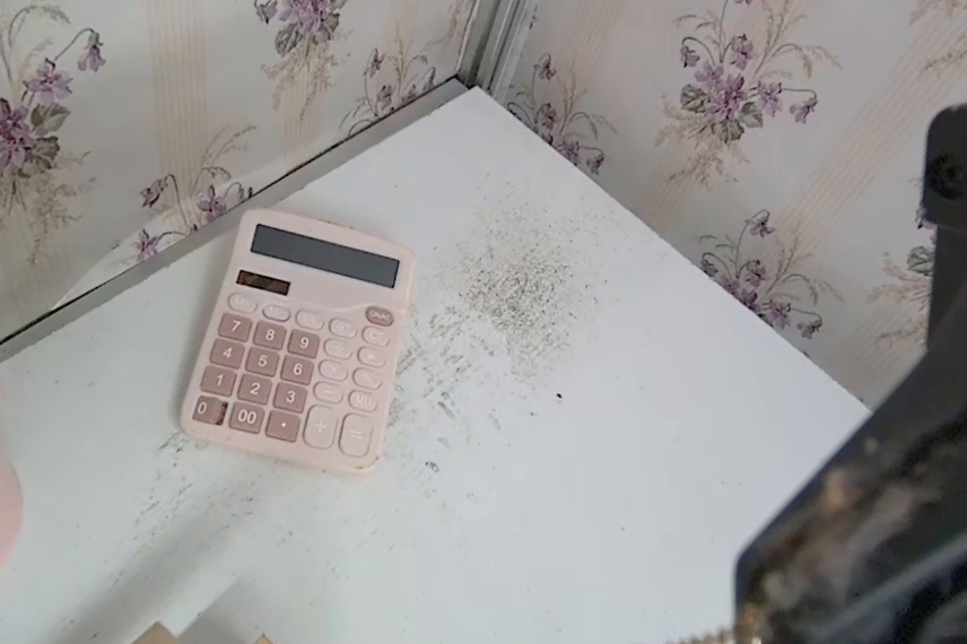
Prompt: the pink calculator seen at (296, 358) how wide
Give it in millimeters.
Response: 117 mm

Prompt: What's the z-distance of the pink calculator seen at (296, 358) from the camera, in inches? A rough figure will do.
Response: 18 in

